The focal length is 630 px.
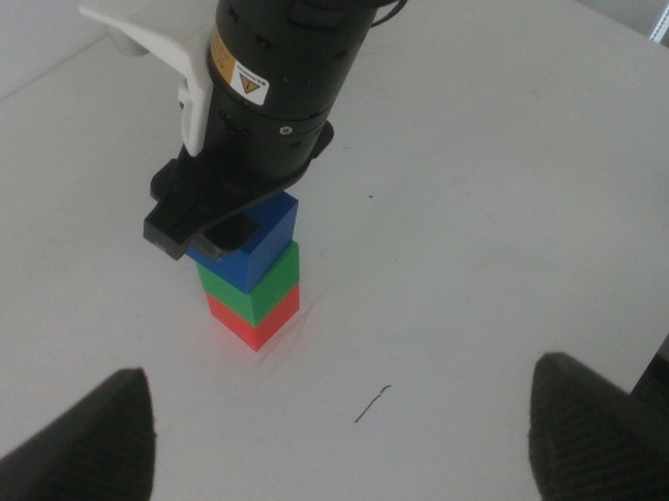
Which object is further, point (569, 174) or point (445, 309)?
point (569, 174)

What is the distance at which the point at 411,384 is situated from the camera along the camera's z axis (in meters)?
0.481

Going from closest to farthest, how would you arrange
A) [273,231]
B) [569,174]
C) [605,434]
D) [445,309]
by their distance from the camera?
[605,434]
[273,231]
[445,309]
[569,174]

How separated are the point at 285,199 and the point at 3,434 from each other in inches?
11.14

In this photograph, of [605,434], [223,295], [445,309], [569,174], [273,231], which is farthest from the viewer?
[569,174]

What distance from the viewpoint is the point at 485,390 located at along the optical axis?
478 mm

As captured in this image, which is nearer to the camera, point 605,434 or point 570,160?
point 605,434

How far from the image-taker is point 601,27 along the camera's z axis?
0.701m

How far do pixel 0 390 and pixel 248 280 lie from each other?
9.39 inches

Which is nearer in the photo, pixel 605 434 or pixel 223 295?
pixel 605 434

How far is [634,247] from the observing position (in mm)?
544

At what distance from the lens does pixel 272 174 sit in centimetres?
30.6

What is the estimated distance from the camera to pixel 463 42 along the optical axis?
69.1 centimetres

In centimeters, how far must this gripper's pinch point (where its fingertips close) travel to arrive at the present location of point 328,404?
36.6

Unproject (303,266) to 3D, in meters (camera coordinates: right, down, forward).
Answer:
(-0.027, 0.014, 0.541)

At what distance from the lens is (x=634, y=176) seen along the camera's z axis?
1.923ft

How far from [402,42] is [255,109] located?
1.555 feet

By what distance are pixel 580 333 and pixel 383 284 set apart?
160 mm

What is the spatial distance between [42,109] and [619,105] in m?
0.584

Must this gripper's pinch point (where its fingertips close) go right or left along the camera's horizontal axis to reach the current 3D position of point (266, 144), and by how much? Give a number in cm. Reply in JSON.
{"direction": "left", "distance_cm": 3.4}

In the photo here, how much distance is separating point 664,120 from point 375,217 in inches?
12.09

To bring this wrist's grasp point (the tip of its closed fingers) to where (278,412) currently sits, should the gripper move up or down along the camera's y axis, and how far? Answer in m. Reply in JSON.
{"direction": "down", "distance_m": 0.093}

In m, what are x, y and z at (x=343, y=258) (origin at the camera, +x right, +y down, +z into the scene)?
(0.008, 0.007, 0.545)

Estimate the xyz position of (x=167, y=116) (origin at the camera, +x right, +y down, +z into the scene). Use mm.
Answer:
(-169, -136, 641)

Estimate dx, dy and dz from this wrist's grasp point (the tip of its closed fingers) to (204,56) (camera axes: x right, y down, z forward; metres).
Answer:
(-0.059, -0.113, 0.153)

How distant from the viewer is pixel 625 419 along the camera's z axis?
0.089 m

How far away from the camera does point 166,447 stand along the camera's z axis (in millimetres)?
459
